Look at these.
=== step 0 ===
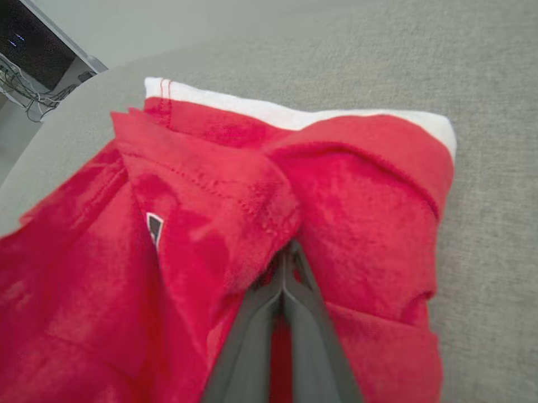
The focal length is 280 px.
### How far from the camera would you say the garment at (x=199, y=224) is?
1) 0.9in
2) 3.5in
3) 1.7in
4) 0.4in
2) 3.5in

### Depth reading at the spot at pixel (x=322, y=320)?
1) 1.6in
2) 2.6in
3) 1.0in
2) 2.6in

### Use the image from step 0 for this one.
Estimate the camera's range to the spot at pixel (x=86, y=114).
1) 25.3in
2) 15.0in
2) 15.0in

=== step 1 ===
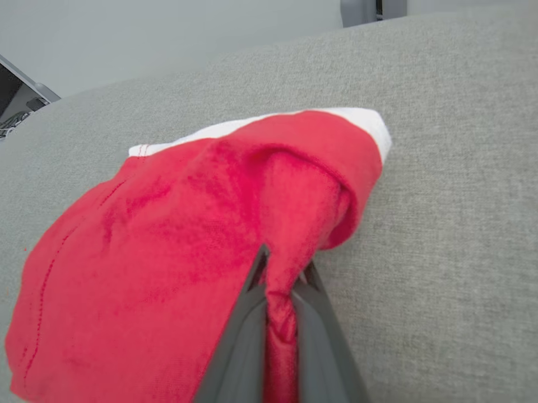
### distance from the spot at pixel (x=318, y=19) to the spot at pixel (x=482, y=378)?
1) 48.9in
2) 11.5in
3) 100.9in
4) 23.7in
4) 23.7in

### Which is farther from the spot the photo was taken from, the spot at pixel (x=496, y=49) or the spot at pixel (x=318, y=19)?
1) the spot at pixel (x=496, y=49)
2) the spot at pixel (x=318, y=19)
2) the spot at pixel (x=318, y=19)

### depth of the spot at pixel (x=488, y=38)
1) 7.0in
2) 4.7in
1) 7.0in

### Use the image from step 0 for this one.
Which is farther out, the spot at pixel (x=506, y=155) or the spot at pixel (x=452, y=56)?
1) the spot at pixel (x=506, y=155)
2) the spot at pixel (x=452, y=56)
2) the spot at pixel (x=452, y=56)

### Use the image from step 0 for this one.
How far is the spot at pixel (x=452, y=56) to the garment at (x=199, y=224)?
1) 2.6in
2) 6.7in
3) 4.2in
2) 6.7in

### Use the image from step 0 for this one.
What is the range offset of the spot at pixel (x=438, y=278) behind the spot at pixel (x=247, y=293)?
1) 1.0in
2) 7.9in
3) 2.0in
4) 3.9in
1) 1.0in

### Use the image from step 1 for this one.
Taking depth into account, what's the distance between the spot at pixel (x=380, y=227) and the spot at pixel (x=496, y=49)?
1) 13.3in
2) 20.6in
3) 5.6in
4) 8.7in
3) 5.6in

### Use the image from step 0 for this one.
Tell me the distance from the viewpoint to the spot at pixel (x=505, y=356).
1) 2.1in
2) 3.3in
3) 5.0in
2) 3.3in

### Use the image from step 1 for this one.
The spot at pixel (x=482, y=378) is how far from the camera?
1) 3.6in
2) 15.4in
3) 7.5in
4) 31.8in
1) 3.6in

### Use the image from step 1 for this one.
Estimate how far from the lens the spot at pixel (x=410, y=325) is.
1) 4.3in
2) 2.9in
1) 4.3in

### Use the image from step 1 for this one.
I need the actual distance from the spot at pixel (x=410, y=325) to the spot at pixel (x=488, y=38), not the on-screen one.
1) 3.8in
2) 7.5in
2) 7.5in

